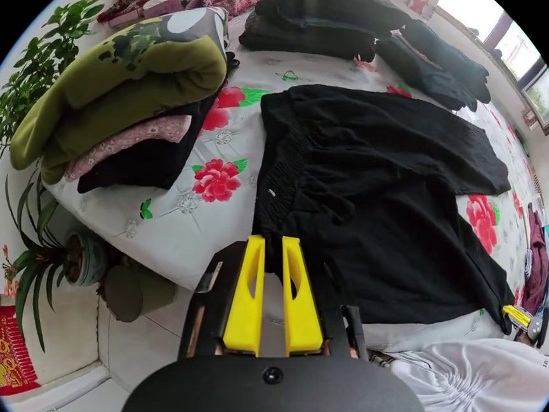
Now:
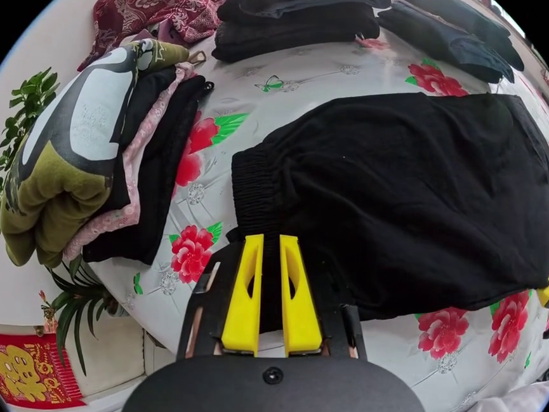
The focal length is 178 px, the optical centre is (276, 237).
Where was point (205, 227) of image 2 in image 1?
[231, 161]
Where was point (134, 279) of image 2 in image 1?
[141, 206]
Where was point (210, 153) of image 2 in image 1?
[237, 111]
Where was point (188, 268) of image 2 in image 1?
[212, 190]
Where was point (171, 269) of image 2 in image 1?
[192, 192]
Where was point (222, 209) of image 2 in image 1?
[248, 150]
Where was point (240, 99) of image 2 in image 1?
[263, 80]
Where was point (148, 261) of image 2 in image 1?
[165, 186]
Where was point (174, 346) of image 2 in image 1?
[183, 267]
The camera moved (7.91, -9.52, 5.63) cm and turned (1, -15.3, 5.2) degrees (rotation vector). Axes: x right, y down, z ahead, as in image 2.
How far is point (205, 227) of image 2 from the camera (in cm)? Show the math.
Match in image 1: (231, 161)
Lens distortion: small
Corrected for the turn = (231, 161) rotated by (-1, 15.3, -5.2) degrees = (273, 169)
Shift in x = 273 − 205 = 68 px
Pixels from centre = 273 − 276 = -3 px
Depth = (focal length × move right − pixels from centre × move ahead) ÷ shift = (178 × 7.91 − (-3) × 5.63) ÷ 68 = (1407.98 − (-16.89)) ÷ 68 = 1424.87 ÷ 68 = 21.0 cm
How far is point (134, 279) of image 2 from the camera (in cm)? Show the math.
Match in image 1: (141, 206)
Lens distortion: too large to triangulate
Estimated depth ≈ 22.6 cm
